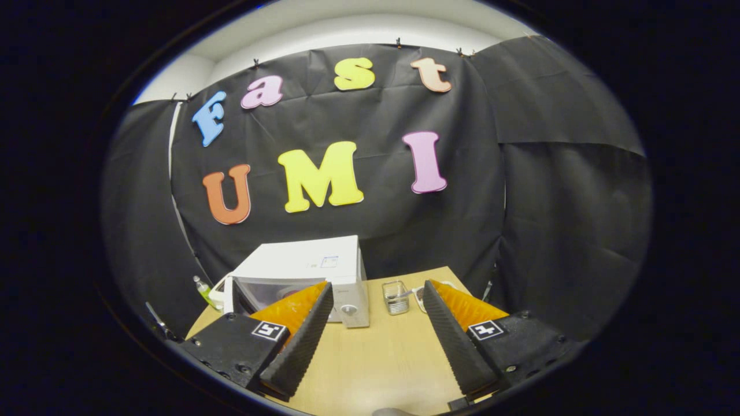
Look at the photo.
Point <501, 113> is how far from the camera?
62.3 centimeters
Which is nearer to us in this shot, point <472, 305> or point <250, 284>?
Point <472, 305>
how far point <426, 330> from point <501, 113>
110.7 centimeters
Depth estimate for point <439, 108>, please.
70.7 centimeters
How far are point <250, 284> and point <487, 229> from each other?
111.8 centimeters
